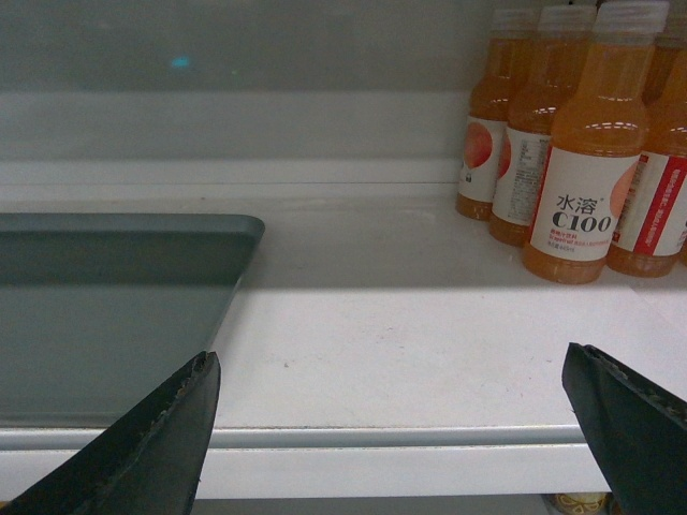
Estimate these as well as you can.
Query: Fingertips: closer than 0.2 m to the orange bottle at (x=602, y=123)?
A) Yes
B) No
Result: B
